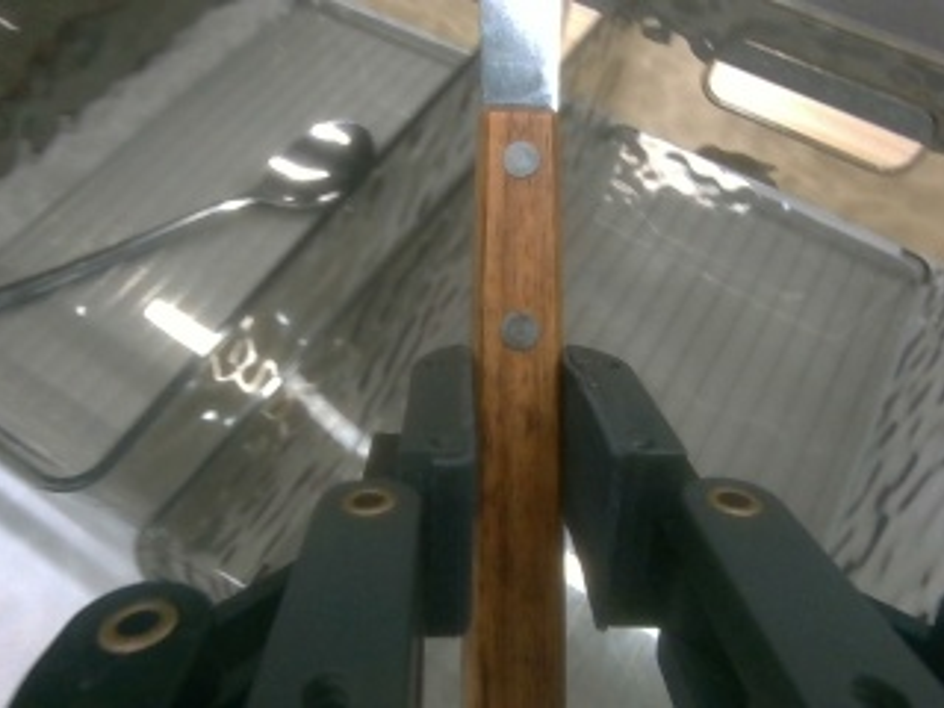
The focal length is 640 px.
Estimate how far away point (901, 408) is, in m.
0.217
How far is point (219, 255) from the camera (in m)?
0.260
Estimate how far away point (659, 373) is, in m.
0.240
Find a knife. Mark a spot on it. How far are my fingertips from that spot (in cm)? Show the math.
Where the fingertips would meet: at (510, 391), depth ≈ 11.2 cm
Knife: at (514, 641), depth ≈ 8.1 cm
Ahead = object depth − fingertip depth = 8.1 − 11.2 = -3.1 cm
Right of the fingertips ≈ -0.2 cm
Down from the fingertips ≈ 3.0 cm
Total distance = √(ahead² + right² + down²) = √((-3.1)² + (-0.2)² + 3.0²) = 4.3 cm
